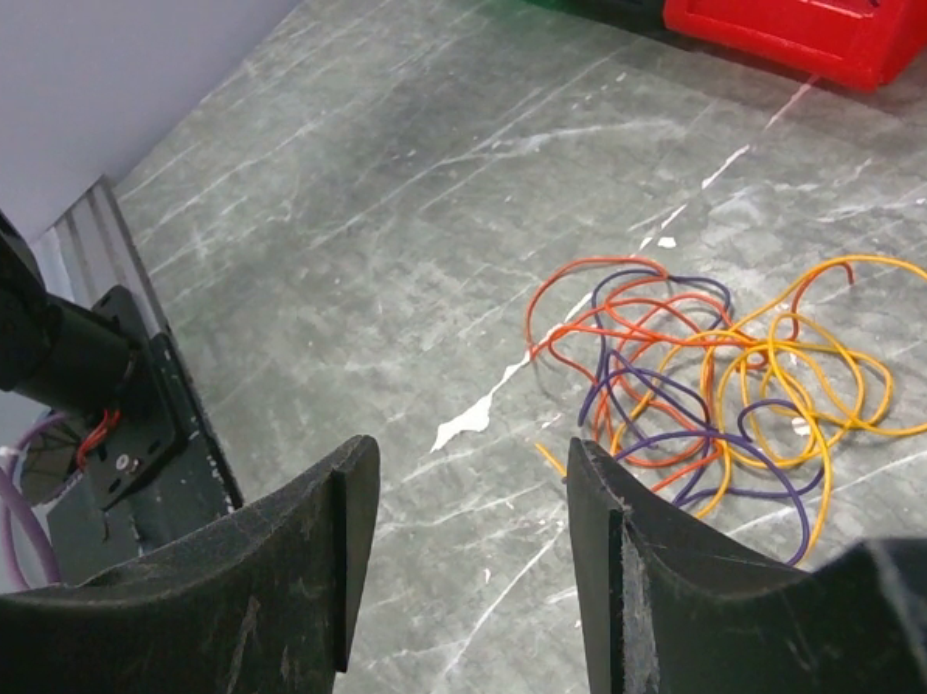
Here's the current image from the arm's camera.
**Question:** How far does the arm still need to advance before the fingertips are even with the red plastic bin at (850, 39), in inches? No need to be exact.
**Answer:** 8 in

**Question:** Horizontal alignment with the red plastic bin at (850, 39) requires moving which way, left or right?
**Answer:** right

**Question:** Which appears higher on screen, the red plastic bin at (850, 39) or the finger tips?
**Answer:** the red plastic bin at (850, 39)

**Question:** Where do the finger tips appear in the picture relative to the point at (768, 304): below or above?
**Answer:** below

